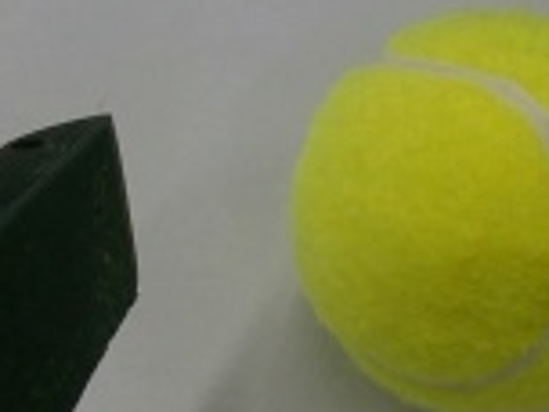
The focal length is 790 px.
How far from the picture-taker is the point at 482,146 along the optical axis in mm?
99

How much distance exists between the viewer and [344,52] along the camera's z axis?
0.188m

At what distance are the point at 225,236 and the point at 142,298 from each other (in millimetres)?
20

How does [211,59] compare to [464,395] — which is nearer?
[464,395]

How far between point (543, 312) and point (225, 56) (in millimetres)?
110

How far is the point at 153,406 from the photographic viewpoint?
145mm

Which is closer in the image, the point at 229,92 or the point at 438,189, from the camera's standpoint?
the point at 438,189

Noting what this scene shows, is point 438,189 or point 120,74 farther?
point 120,74

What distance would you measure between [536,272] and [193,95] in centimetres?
10.3

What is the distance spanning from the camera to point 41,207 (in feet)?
0.282

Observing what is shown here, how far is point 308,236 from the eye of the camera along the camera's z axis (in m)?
0.118

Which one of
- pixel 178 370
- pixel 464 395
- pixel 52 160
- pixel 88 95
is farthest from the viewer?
pixel 88 95

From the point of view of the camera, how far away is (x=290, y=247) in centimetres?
16.2

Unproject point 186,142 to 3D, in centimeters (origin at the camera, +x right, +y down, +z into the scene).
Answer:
(-1.8, -1.3, 17.4)

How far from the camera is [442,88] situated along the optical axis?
0.104 m

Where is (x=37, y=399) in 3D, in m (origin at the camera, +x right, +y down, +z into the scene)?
(-0.024, 0.020, 0.085)

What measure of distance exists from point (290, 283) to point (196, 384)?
2.7 centimetres

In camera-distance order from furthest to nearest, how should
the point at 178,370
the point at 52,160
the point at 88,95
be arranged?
1. the point at 88,95
2. the point at 178,370
3. the point at 52,160

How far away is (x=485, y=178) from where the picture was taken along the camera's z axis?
98mm

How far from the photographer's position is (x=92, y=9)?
0.191 meters

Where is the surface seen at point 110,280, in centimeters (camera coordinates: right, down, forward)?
(-1.9, 0.9, 10.0)

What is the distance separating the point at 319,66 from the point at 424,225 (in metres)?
0.093

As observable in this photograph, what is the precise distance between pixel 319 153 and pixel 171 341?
0.054 m
